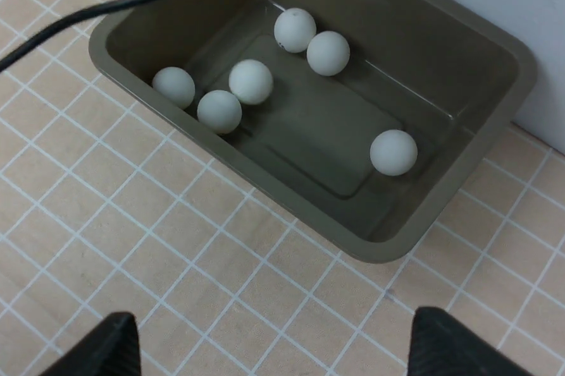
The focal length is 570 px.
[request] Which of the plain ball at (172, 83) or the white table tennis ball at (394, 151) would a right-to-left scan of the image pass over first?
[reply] the white table tennis ball
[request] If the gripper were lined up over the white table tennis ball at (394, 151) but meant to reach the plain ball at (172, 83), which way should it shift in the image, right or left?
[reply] left
